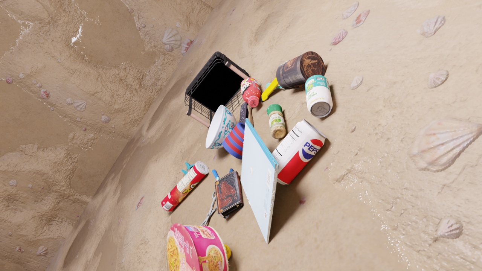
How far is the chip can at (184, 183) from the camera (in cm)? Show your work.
Opposite edges: (205, 164), (162, 208)
Physical size across the view ≈ 20.7 cm
Apparent size = √((205 − 162)² + (208 − 164)²) = 62 px
Focal length ≈ 350 px
Depth = focal length × physical size ÷ apparent size = 350 × 20.7 ÷ 62 = 116.9 cm
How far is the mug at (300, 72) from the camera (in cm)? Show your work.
Opposite edges: (277, 82), (323, 60)
Physical size across the view ≈ 13.1 cm
Apparent size = √((323 − 277)² + (82 − 60)²) = 51 px
Depth = focal length × physical size ÷ apparent size = 350 × 13.1 ÷ 51 = 89.9 cm
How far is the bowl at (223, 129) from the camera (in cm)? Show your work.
Opposite edges: (228, 108), (206, 148)
Physical size across the view ≈ 14.3 cm
Apparent size = √((228 − 206)² + (148 − 108)²) = 46 px
Depth = focal length × physical size ÷ apparent size = 350 × 14.3 ÷ 46 = 108.8 cm
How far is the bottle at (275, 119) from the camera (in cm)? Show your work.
Opposite edges: (273, 103), (280, 139)
Physical size across the view ≈ 9.3 cm
Apparent size = √((280 − 273)² + (139 − 103)²) = 37 px
Depth = focal length × physical size ÷ apparent size = 350 × 9.3 ÷ 37 = 88.0 cm
